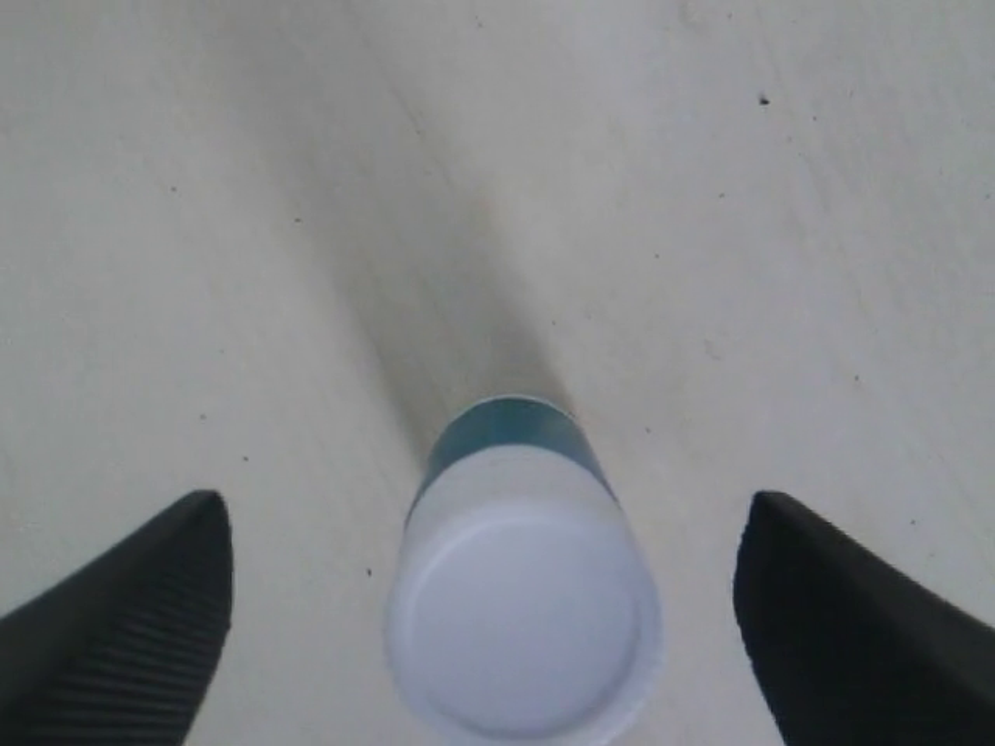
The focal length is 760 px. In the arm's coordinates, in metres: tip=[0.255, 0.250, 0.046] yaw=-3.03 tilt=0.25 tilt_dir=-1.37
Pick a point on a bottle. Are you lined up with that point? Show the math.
Bottle: pixel (527, 611)
Going straight down, the gripper lands at: (492, 544)
Offset right in the image: about 0.005 m
Offset up in the image: about 0.000 m
Image right, in the arm's axes = (cos(yaw), sin(yaw)) = (cos(-3.03), sin(-3.03)) = (-0.994, -0.111)
Image up, in the arm's axes = (-sin(yaw), cos(yaw)) = (0.111, -0.994)
Move = offset right * image right + offset up * image up = 0.005 * (-0.994, -0.111) + 0.000 * (0.111, -0.994) = (-0.005, -0.001) m
New position = tip + move = (0.255, 0.250) + (-0.005, -0.001) = (0.250, 0.249) m
Distance to move = sqrt((-0.005)^2 + (-0.001)^2) = 0.005 m
Lined up (within 0.02 m)? 0.005 < 0.02, so yes
